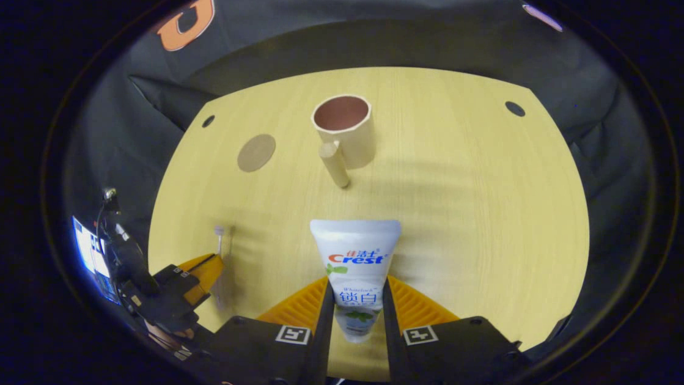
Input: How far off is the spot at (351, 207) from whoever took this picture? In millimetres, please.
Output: 272
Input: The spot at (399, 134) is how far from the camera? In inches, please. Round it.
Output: 12
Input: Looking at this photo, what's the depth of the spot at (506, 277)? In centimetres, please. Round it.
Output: 17
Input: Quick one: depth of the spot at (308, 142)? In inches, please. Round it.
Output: 14
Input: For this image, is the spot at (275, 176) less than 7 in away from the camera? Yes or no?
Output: No
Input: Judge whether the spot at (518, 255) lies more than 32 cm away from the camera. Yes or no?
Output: No
